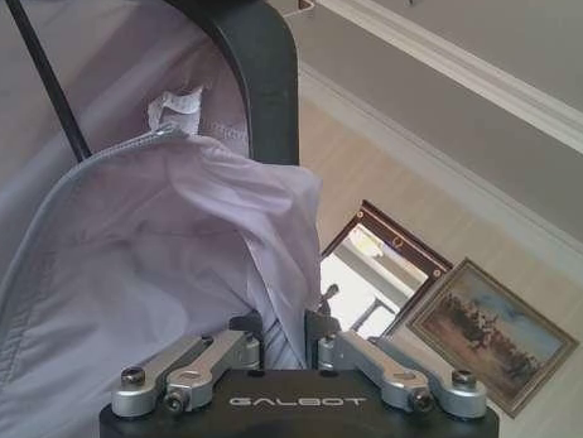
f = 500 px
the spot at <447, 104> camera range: 3.01 m
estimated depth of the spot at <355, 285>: 3.46 m
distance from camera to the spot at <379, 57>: 3.12 m
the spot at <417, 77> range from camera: 3.00 m
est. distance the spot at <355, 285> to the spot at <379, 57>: 1.52 m
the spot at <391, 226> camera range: 3.51 m
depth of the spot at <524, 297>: 3.28 m
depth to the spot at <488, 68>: 2.64 m
